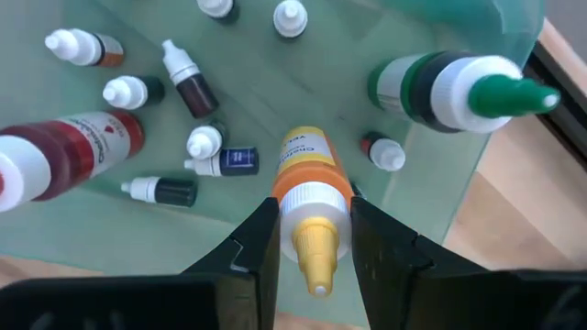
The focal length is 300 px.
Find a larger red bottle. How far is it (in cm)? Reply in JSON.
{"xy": [68, 150], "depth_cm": 13.2}
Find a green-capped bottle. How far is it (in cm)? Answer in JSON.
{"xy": [440, 87], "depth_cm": 11.4}
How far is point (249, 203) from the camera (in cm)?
22.0
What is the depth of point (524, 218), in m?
0.229
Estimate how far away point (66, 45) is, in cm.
14.8
